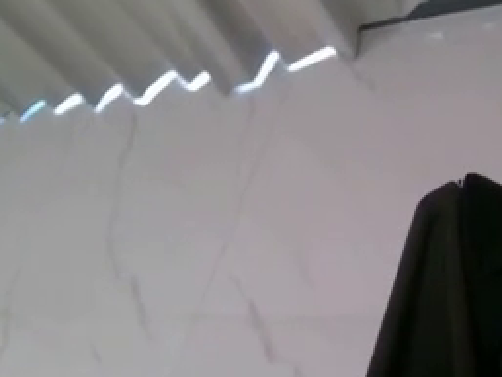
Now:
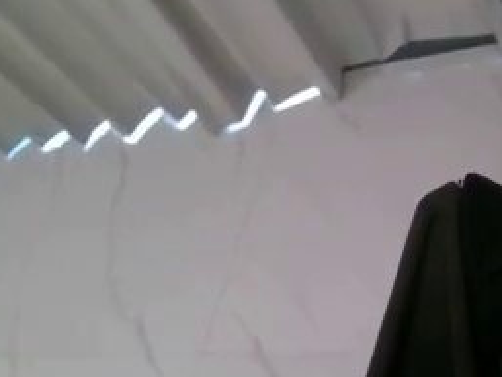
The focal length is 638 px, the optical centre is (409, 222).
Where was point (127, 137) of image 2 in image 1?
[138, 100]
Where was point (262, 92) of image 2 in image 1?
[276, 52]
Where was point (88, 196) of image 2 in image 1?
[96, 157]
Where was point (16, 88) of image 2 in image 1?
[28, 45]
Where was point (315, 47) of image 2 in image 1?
[332, 5]
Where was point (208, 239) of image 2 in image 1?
[211, 200]
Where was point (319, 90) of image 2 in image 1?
[334, 50]
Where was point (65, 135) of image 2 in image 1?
[77, 98]
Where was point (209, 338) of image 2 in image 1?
[205, 301]
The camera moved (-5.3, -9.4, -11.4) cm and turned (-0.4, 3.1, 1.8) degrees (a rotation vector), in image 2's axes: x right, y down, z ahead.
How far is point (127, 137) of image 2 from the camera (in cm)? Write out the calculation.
In image 1: (138, 100)
Lens distortion: small
With the camera's turn undone = (138, 100) rotated by (0.4, -3.1, -1.8) degrees = (92, 102)
Disparity in x = 92 - 127 = -35 px
Pixels from centre = 92 - 409 = -317 px
Depth = (focal length * move right - pixels from centre * move ahead) / disparity = (638 * (-5.3) - (-317) * (-11.4)) / (-35) = (-3381.4 - 3613.8) / (-35) = -6995.2 / (-35) = 199.9 cm
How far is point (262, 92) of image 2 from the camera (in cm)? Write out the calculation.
In image 1: (276, 52)
Lens distortion: small
With the camera's turn undone = (276, 52) rotated by (0.4, -3.1, -1.8) degrees = (234, 50)
Disparity in y = 50 - 92 = -42 px
Pixels from centre = 50 - 222 = -172 px
Depth = (focal length * move down - pixels from centre * move ahead) / disparity = (638 * (-9.4) - (-172) * (-11.4)) / (-42) = (-5997.2 - 1960.8) / (-42) = -7958 / (-42) = 189.5 cm
